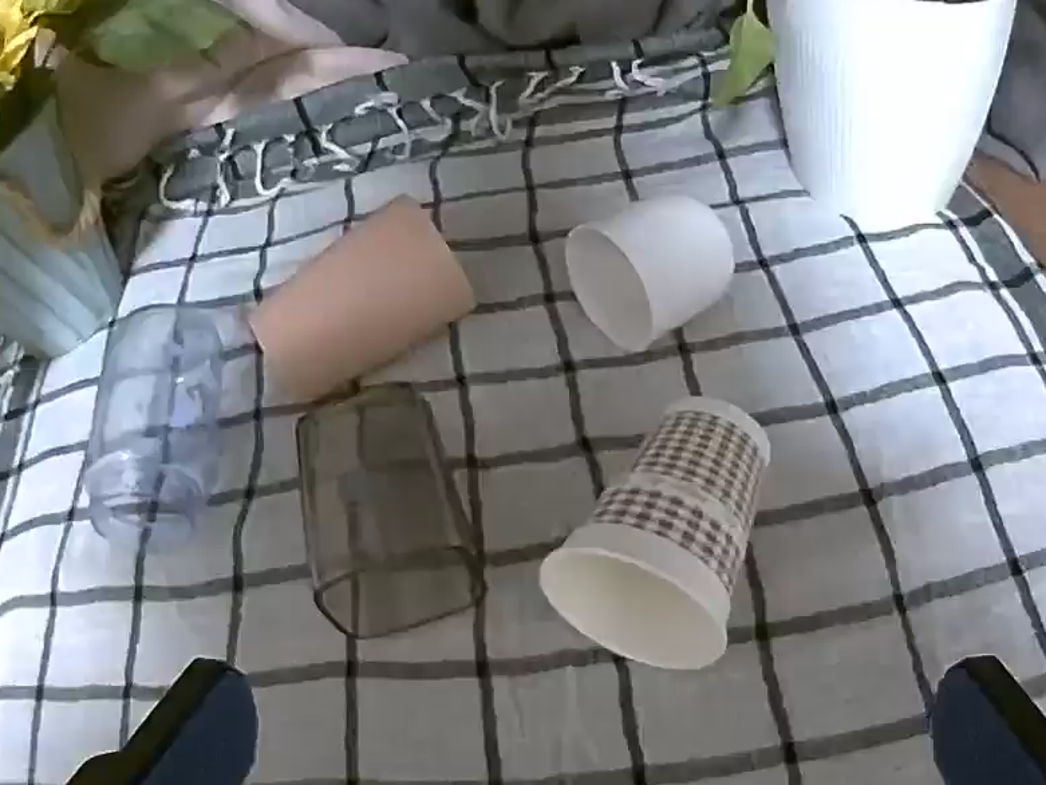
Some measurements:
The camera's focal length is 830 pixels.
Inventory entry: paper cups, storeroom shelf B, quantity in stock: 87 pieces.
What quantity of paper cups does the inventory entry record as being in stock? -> The inventory entry records 87 pieces in stock.
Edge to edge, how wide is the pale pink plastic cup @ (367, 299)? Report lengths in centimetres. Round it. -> 7 cm
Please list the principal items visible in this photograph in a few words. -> Cups, plant pots, leaves, a yellow flower, checked cloth
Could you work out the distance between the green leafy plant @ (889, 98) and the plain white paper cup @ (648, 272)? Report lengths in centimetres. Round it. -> 16 cm
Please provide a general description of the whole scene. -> Several cup-like vessels, some opaque and some transparent, lie on their sides on a white cloth with dark checked lines and a fringed edge. Part of a yellow flower and a pale pot appear at the upper left, and a large white pot stands at the upper right. Two dark gripper fingers are visible at the lower corners.
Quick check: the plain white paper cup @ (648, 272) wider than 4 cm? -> Yes
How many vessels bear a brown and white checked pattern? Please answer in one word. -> One
